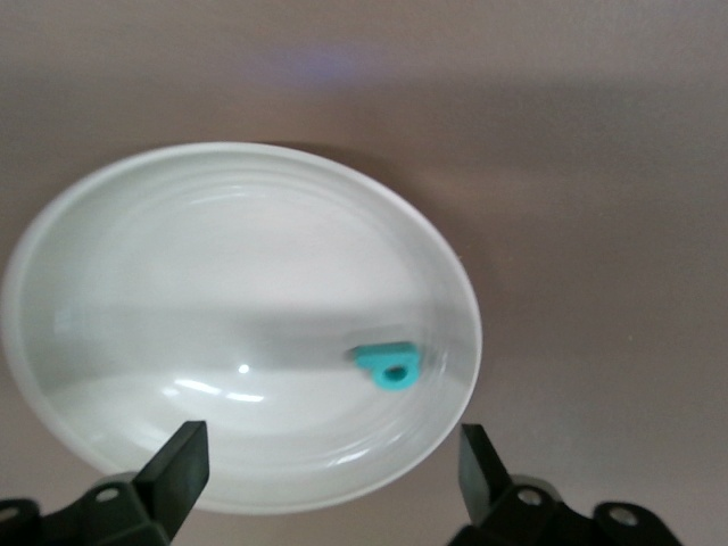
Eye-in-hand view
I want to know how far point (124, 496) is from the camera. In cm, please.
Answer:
Estimated at 10.6 cm.
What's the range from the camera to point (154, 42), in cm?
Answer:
I'd say 15.2 cm.
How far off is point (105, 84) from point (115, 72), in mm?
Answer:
Roughly 6 mm in a straight line.
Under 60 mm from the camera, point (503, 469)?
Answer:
no
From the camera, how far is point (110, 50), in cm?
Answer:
Maybe 15.2 cm.
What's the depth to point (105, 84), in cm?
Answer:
Close to 15.7 cm.
